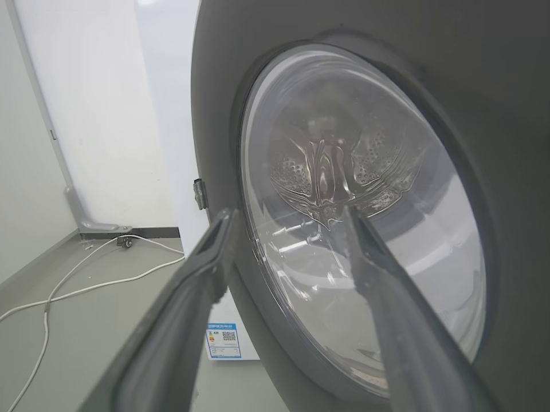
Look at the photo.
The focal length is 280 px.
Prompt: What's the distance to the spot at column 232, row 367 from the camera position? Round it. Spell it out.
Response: sixty-seven centimetres

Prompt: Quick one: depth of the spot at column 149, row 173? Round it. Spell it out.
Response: one hundred eleven centimetres

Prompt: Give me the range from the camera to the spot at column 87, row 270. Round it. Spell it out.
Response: one hundred six centimetres

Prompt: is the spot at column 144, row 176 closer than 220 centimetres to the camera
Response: yep

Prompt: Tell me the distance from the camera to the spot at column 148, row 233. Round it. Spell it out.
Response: one hundred twenty-three centimetres

